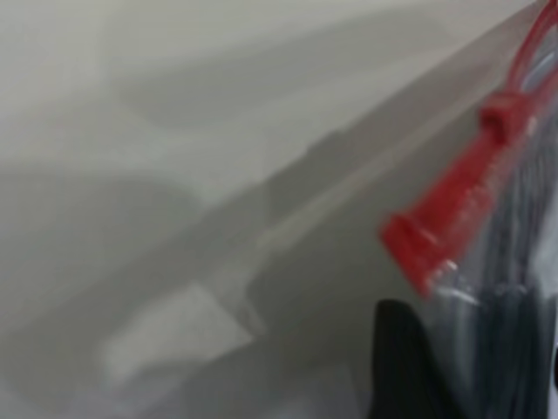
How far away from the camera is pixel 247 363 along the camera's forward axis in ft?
0.428

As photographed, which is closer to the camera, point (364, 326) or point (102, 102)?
point (102, 102)

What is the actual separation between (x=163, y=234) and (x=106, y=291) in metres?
0.018

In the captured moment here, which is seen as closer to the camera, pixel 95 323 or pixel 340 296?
pixel 95 323

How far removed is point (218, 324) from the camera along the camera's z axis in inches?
5.02

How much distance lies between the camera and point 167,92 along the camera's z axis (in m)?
0.126

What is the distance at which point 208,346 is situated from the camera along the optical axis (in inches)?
4.95

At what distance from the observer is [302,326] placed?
14.1 centimetres

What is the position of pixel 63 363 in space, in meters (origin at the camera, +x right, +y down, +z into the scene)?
(-0.044, 0.030, 0.108)

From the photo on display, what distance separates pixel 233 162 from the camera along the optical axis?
0.440 feet

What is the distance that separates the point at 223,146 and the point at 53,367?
6.2cm

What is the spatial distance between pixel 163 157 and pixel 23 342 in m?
0.048

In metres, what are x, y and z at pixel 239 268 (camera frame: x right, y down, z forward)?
(-0.011, 0.013, 0.132)

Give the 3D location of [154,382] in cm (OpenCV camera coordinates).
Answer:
(-2.9, 3.7, 11.8)

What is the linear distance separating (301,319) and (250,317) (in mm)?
15

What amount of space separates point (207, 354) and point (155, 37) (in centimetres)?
7.5

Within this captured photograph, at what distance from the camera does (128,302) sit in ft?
0.383

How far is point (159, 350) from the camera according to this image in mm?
119

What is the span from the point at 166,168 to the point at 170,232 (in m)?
0.015

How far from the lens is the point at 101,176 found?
0.380 feet
